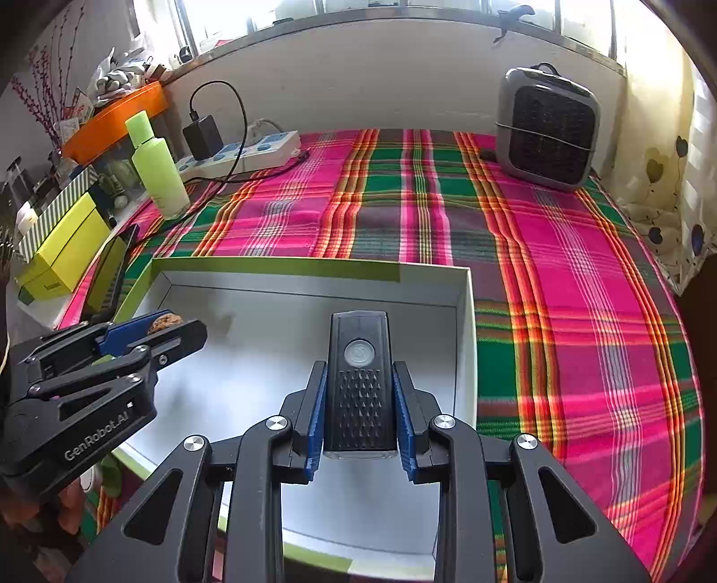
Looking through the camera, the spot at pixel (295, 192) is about 273 millimeters away.
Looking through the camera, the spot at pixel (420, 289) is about 155 millimeters away.
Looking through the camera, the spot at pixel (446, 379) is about 137 millimeters away.
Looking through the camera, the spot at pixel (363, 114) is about 417 millimeters away.
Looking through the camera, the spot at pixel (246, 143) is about 334 millimeters away.
